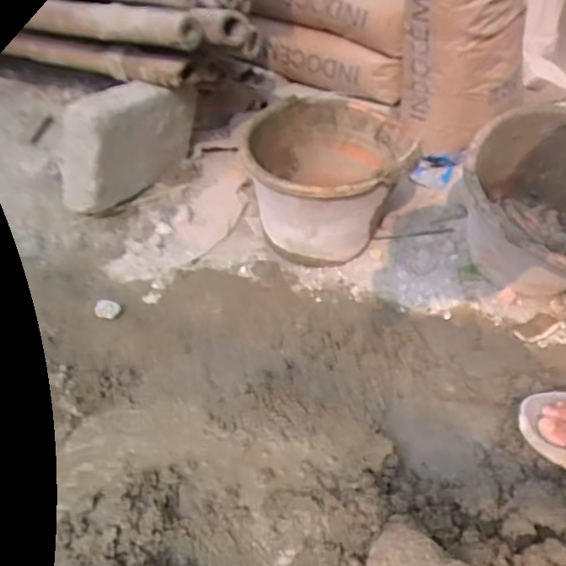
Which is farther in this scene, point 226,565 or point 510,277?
point 510,277

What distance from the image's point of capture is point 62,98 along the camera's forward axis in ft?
4.854

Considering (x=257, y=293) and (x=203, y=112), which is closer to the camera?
(x=257, y=293)

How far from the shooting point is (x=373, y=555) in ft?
1.474

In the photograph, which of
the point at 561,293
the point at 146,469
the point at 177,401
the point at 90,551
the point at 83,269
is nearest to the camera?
the point at 90,551

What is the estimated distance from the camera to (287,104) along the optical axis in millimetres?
989

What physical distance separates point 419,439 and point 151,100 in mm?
759

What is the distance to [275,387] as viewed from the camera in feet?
2.674

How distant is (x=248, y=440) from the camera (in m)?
0.775

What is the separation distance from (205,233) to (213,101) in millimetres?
420

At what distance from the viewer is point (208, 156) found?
1.323 meters

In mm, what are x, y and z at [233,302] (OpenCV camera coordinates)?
(-78, 31, 920)

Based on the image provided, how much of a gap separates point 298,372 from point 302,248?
9.13 inches

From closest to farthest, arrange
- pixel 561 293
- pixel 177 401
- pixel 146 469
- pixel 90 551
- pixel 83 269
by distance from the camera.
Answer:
pixel 90 551 → pixel 146 469 → pixel 177 401 → pixel 561 293 → pixel 83 269

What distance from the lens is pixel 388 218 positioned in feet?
3.565

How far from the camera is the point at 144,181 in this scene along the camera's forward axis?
1171 mm

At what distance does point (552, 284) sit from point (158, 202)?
0.735m

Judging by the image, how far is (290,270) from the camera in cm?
99.7

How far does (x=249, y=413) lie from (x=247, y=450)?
5.4 cm

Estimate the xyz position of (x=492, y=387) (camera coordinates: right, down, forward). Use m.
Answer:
(0.275, 0.138, 0.765)

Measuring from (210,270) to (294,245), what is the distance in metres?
0.146

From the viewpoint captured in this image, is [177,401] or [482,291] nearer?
[177,401]

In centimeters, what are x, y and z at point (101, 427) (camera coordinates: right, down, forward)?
(-24.4, 19.4, 78.3)
